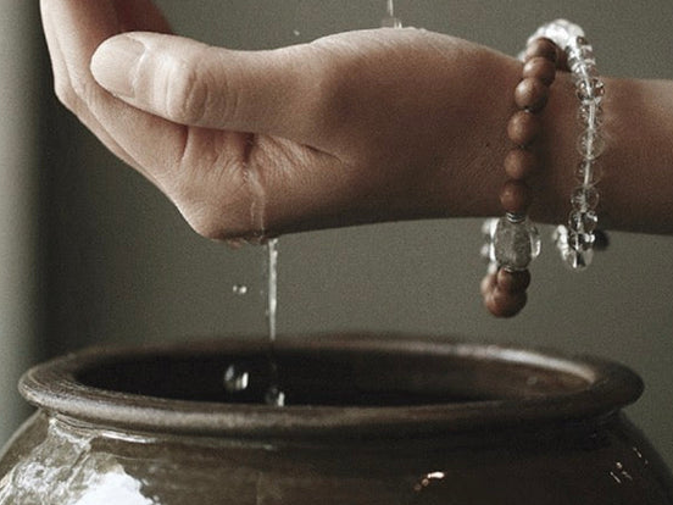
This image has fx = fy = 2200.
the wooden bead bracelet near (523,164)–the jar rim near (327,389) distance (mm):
102
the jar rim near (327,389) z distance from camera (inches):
25.5
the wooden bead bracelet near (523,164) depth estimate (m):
0.598
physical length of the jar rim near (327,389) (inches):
6.8
